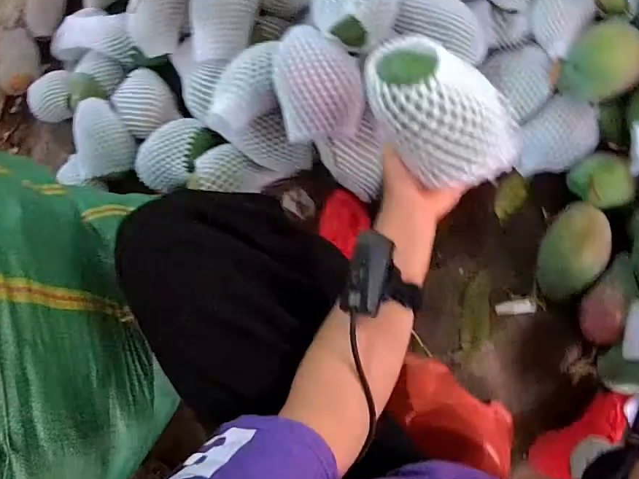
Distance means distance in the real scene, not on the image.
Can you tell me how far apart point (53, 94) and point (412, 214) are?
2.825 ft

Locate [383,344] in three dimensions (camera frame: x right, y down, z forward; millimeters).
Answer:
(55, 92, 383)

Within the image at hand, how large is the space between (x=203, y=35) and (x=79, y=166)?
36.0cm

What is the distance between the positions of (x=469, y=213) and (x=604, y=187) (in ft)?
0.769

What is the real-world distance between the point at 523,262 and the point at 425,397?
0.930 feet

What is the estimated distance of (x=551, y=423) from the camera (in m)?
0.663

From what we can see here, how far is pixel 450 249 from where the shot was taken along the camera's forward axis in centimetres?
72.5

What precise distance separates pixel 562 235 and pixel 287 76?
1.530 ft

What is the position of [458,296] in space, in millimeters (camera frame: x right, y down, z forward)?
(229, 96, 717)

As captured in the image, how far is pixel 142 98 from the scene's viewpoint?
0.791 meters

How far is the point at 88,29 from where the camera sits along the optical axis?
2.580 ft

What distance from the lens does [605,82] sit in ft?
1.805

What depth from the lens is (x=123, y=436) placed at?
1.595 feet

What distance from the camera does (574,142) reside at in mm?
631

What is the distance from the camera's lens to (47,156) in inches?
37.25

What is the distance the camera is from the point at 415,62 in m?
0.352

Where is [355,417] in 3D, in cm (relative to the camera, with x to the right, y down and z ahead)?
(2.8, 14.9, 35.4)
